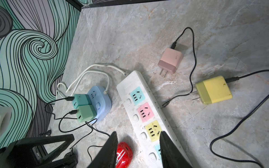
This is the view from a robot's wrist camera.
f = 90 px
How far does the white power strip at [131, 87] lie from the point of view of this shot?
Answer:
about 0.249 m
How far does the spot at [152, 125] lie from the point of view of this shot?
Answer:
about 0.212 m
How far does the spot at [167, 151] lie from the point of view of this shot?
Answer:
about 0.068 m
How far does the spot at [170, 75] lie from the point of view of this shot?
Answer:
about 0.236 m
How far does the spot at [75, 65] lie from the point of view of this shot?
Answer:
about 0.449 m
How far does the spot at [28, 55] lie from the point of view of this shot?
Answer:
about 0.421 m
